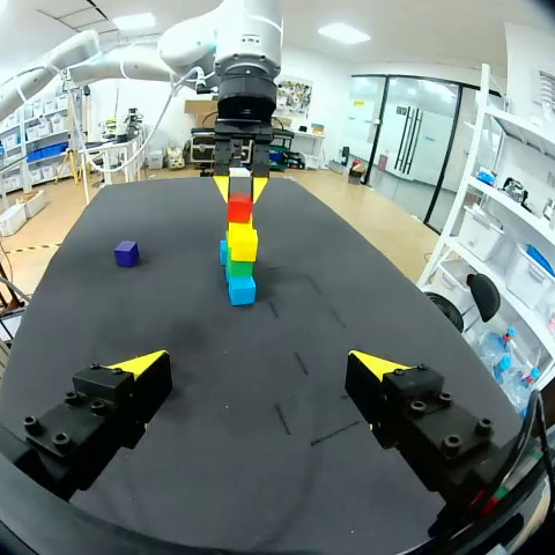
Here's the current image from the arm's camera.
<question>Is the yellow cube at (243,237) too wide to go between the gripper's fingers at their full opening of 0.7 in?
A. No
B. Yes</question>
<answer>B</answer>
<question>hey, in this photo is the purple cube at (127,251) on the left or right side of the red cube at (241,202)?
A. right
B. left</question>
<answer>B</answer>
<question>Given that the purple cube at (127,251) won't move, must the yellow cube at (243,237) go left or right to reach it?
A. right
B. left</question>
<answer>B</answer>
